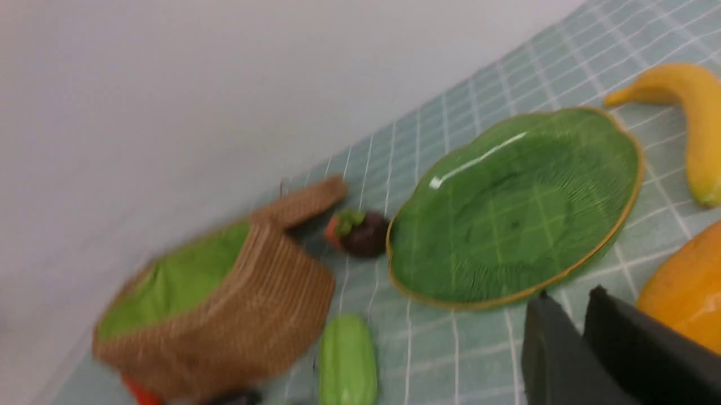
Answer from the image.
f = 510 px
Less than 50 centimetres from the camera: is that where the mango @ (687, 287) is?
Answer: yes
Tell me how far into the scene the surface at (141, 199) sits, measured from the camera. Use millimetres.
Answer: 1059 millimetres
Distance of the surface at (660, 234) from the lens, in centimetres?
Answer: 38.2 centimetres
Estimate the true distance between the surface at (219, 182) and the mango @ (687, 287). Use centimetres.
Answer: 87.0 centimetres
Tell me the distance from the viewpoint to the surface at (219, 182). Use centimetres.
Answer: 100.9 centimetres
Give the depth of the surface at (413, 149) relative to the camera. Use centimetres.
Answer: 74.5 centimetres
